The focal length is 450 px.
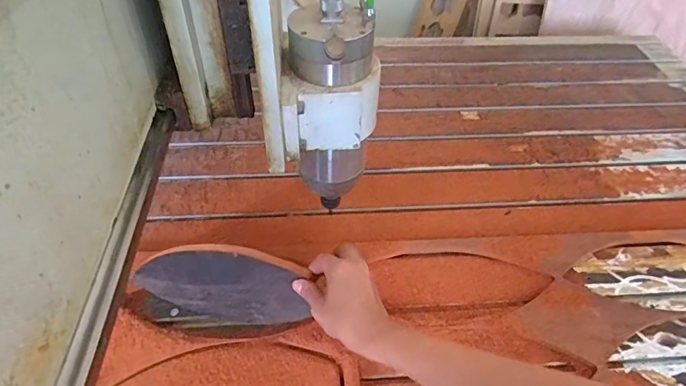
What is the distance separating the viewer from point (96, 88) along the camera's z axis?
1.050 feet

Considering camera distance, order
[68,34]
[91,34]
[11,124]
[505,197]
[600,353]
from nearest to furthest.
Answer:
[11,124] → [68,34] → [91,34] → [600,353] → [505,197]

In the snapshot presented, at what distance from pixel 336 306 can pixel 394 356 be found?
0.08m

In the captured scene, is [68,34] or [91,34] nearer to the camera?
[68,34]

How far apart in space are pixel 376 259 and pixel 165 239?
0.35 meters

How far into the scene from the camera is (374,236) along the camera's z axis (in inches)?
29.42

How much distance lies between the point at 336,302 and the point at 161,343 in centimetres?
28.2

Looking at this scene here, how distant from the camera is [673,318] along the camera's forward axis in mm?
660

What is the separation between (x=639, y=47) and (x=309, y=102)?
4.049 ft

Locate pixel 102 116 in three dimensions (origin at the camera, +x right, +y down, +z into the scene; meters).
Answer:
(-0.174, -0.055, 0.328)

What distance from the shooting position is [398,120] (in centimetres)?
101.8

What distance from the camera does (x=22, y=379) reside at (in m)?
0.23

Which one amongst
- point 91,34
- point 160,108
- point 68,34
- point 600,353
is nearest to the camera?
point 68,34

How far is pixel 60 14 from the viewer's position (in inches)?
10.92

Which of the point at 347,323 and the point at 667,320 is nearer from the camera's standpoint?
the point at 347,323

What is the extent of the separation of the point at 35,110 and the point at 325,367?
1.493 ft

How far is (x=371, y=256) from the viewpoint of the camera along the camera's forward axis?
0.72 meters

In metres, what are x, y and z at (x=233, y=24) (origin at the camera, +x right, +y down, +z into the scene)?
(-0.100, -0.152, 0.410)

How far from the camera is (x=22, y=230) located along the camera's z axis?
23.4cm

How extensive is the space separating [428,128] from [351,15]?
521mm

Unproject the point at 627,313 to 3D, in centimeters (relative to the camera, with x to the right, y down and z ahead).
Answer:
(42.3, 17.8, 66.4)

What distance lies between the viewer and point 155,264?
608 mm

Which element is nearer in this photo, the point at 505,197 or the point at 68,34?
the point at 68,34
